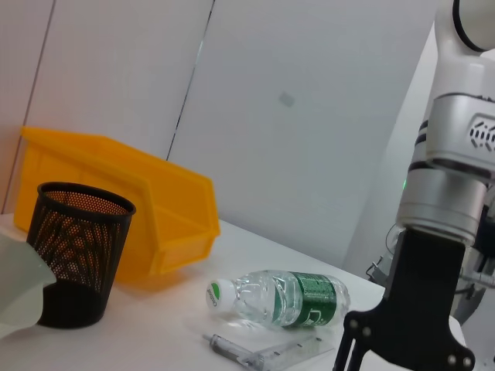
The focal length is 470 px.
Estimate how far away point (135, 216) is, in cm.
48.1
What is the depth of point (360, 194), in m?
0.873
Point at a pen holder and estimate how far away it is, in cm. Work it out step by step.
Pixel: (74, 251)
Edge pixels: (57, 328), (89, 186)
Apparent size = sqrt((89 - 57)**2 + (328 - 186)**2) = 146 px
True size ~ 12.7 cm
Distance = focal length * true size / apparent size = 470 * 12.7 / 146 = 40.9 cm
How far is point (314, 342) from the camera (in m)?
0.513
